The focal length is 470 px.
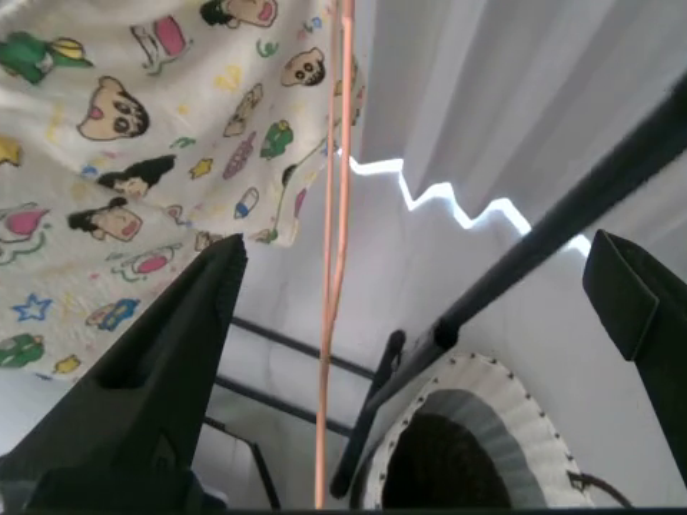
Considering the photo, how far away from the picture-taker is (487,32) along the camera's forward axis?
763 mm

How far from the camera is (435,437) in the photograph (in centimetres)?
97.3

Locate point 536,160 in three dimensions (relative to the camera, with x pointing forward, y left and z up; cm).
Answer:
(98.0, -41.7, 21.0)

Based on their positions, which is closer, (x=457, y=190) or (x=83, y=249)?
(x=83, y=249)

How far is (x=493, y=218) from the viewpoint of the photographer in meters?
1.251

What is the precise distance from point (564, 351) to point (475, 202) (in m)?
0.460

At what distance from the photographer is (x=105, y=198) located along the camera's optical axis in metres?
0.371

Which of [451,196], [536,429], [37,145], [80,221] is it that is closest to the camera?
[37,145]

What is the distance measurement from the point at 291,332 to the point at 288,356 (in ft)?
0.195

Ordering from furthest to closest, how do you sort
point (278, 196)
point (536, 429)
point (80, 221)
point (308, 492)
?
point (308, 492) > point (536, 429) > point (278, 196) > point (80, 221)

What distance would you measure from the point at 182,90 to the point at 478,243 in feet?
3.412

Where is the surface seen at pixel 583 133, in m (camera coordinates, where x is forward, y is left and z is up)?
(0.865, -0.463, 0.240)

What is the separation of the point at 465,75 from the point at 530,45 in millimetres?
135

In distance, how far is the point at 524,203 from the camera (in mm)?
1129

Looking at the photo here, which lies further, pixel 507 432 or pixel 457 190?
pixel 457 190

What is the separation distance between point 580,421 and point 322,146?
3.332 ft

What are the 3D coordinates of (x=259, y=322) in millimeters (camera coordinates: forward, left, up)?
(1169, 204, -160)

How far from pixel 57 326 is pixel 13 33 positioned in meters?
0.264

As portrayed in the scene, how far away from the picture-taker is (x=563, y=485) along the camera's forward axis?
695mm

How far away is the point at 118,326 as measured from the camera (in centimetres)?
48.9

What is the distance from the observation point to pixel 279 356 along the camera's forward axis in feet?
3.752

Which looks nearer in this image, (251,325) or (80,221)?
(80,221)

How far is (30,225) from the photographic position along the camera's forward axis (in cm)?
33.7
